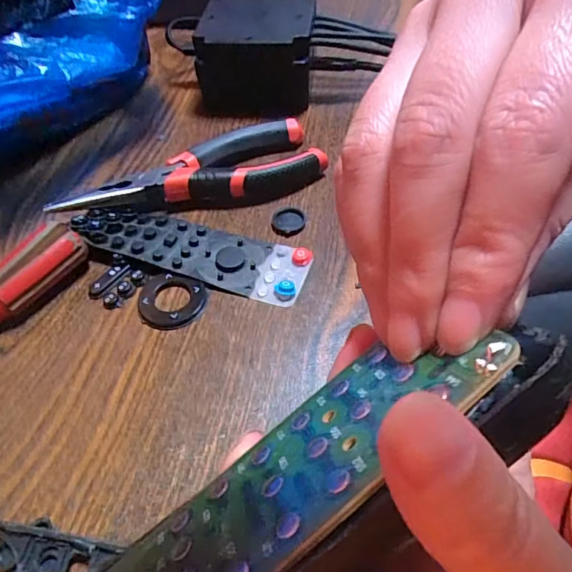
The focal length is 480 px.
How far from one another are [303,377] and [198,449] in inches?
2.09

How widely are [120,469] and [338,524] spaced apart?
138mm

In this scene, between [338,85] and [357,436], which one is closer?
[357,436]

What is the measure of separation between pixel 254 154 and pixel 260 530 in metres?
0.249

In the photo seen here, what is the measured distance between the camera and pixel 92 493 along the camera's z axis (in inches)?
7.37

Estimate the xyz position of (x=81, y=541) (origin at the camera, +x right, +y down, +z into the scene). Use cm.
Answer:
(-7.3, 9.1, 17.1)

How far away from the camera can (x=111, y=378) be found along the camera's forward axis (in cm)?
21.8

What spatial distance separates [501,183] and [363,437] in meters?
0.055

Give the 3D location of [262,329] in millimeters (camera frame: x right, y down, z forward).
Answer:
(-11, 21, 230)

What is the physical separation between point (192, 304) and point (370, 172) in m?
0.152

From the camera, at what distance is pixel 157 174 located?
276 mm

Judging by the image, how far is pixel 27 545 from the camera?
0.172 m

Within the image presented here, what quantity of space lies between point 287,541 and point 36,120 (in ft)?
1.017

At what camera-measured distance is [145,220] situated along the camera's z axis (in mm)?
274

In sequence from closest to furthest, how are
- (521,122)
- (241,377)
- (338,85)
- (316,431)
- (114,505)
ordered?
(521,122), (316,431), (114,505), (241,377), (338,85)

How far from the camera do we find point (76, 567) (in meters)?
0.171

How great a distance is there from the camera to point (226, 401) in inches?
8.20

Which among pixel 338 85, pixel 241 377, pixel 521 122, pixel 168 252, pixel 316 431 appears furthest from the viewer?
pixel 338 85

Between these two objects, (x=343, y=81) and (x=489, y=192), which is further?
(x=343, y=81)

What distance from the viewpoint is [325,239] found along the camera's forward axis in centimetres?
26.3

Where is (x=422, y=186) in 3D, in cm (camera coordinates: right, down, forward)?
(2.6, -1.9, 9.3)

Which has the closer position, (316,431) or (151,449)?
(316,431)

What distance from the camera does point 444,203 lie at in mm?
93
